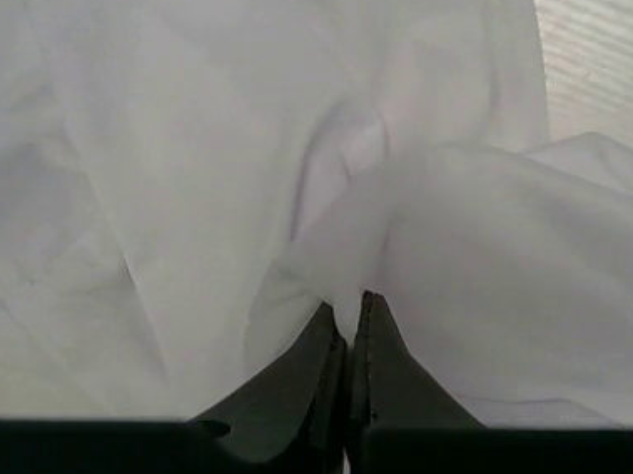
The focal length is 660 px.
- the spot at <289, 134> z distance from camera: 231 mm
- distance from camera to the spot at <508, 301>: 220 mm
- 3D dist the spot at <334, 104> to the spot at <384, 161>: 26 mm
